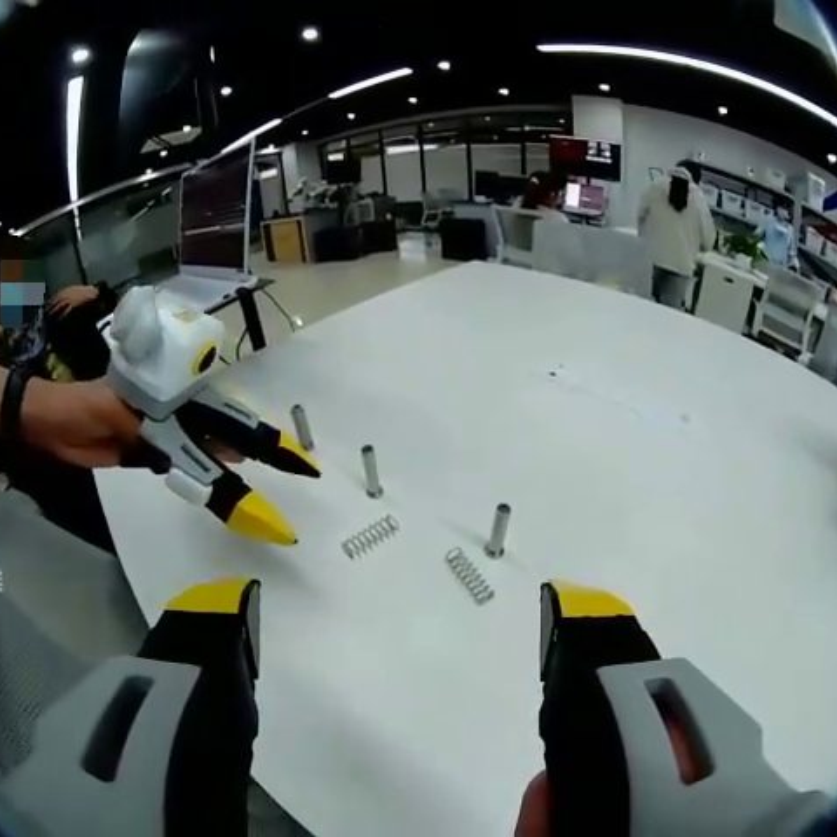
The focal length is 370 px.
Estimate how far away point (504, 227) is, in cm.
206.0
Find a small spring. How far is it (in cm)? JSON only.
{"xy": [384, 527], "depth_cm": 33.0}
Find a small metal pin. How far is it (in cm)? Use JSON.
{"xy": [496, 544], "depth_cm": 28.6}
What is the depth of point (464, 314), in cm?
73.2
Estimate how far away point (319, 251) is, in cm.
463.5
